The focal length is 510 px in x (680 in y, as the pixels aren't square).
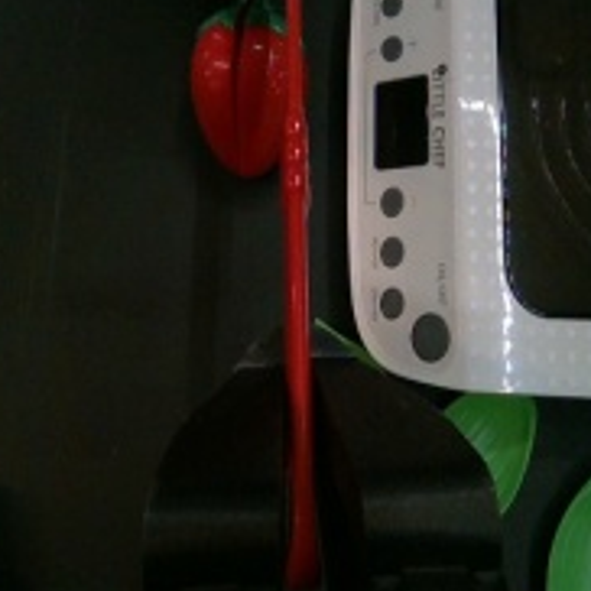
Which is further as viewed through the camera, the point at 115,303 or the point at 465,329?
the point at 115,303

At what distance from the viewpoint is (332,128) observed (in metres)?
0.233

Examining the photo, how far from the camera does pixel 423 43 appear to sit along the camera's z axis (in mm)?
200

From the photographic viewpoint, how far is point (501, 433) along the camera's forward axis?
0.202 metres

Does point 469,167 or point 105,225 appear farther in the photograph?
point 105,225

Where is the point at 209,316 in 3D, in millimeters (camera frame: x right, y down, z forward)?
(-39, 7, 228)

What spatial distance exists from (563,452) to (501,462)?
30 mm

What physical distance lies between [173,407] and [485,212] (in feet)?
0.457

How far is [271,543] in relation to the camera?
7.0cm

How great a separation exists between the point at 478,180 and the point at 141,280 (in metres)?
0.147

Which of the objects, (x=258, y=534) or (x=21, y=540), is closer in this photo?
(x=258, y=534)

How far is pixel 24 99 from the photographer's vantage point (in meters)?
0.251

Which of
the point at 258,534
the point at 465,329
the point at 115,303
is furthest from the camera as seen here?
the point at 115,303

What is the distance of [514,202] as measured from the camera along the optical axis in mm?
191

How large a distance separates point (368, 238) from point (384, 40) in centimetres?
6.1

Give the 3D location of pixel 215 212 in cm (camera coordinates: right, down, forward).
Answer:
(-3.7, -2.9, 23.6)

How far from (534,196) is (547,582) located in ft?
0.357

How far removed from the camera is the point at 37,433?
22.2 centimetres

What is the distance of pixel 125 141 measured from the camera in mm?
244

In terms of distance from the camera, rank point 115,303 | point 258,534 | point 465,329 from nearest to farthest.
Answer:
point 258,534, point 465,329, point 115,303

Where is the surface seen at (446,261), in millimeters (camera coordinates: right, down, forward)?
(54, -9, 188)

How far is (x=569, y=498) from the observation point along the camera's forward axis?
208mm

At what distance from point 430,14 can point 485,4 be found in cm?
2.0
